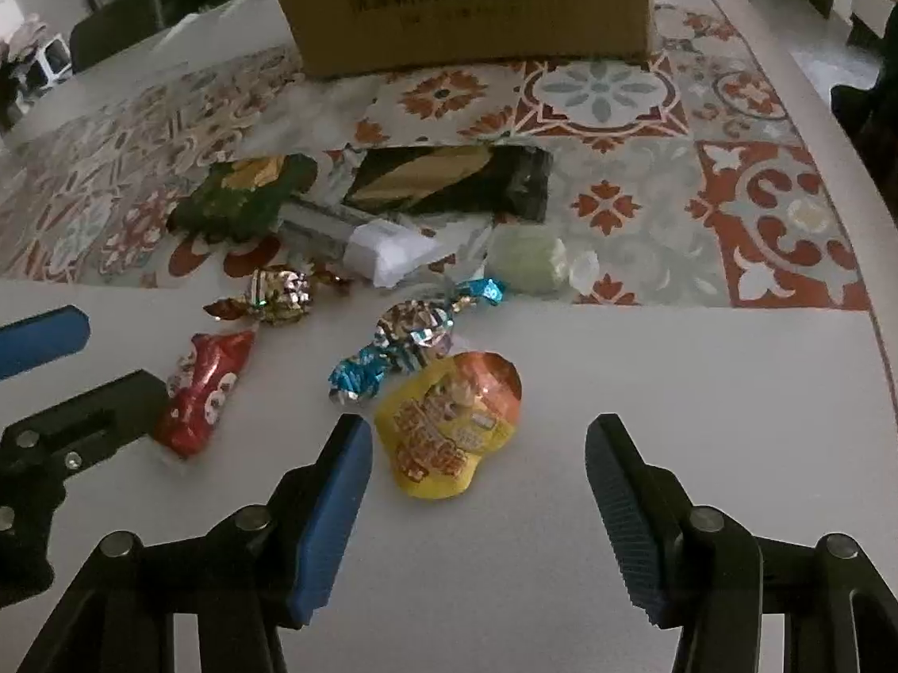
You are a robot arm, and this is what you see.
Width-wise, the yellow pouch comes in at 30 mm.
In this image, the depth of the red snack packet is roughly 153 mm.
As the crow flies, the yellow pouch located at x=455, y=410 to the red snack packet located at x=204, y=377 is 94 mm.
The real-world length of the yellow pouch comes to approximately 45 mm.
